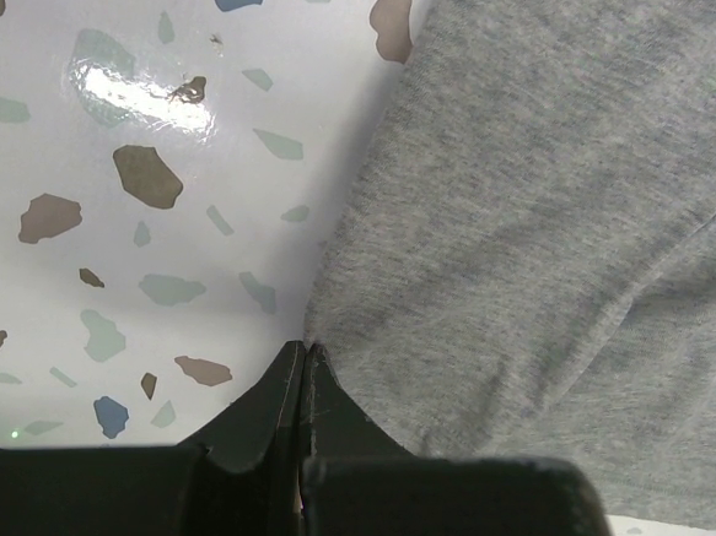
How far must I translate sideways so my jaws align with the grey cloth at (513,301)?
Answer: right 7.0 cm
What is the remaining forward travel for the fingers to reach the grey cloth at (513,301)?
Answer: roughly 2.1 cm
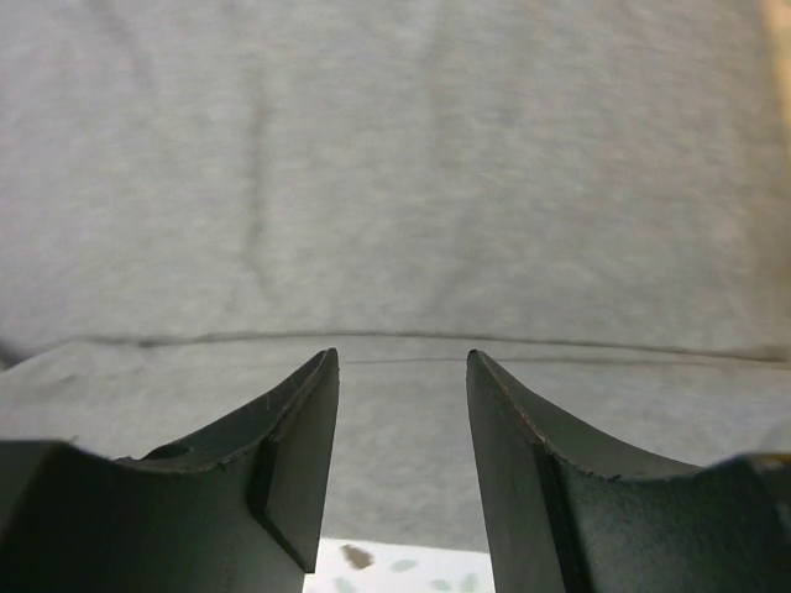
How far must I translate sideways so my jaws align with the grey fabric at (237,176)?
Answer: left 9.5 cm
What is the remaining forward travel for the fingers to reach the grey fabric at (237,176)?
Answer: roughly 15.3 cm
